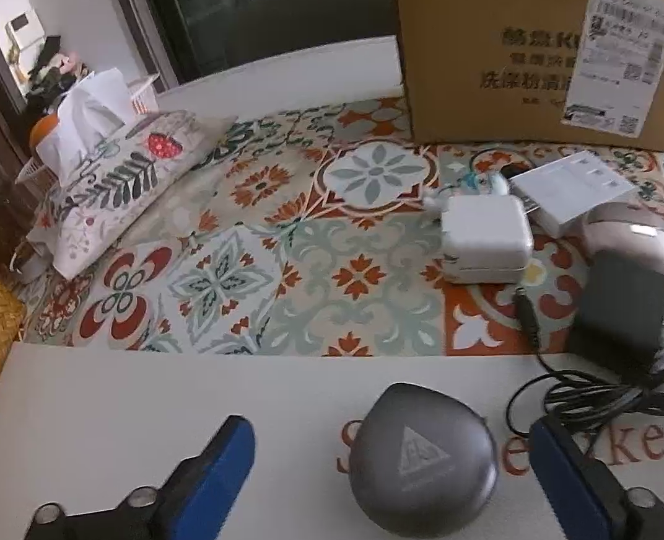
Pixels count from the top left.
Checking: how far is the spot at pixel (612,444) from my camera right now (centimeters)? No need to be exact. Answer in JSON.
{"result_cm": 11}
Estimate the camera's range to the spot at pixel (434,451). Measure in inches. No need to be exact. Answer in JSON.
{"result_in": 4}
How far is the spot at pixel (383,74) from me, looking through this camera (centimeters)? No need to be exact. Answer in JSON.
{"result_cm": 42}
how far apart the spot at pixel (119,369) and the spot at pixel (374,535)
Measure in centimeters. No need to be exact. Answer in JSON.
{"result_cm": 19}
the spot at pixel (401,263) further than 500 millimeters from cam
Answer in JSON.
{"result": false}
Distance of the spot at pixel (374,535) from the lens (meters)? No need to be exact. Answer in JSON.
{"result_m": 0.12}
